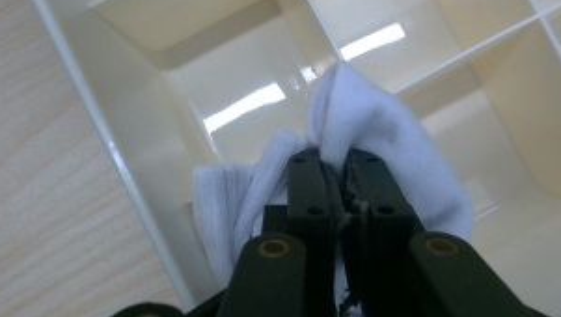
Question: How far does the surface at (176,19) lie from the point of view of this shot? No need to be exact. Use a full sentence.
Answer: The camera depth at the surface at (176,19) is 15 cm.

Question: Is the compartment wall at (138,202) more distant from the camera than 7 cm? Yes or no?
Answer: Yes.

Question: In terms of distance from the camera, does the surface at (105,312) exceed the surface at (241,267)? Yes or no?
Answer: Yes.

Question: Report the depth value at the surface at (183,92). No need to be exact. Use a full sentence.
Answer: From the lens, the surface at (183,92) is about 16 cm away.

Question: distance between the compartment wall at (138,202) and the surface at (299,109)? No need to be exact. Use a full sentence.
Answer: The straight-line distance between the compartment wall at (138,202) and the surface at (299,109) is 9 cm.

